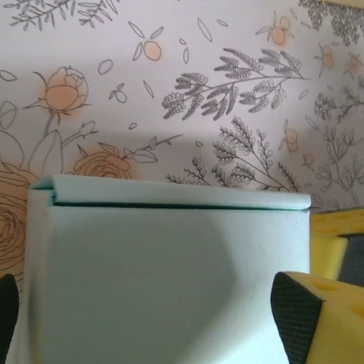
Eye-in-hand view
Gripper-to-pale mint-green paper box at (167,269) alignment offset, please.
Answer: 0.7 cm right, 0.8 cm up
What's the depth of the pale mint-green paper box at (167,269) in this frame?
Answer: Approx. 8.9 cm
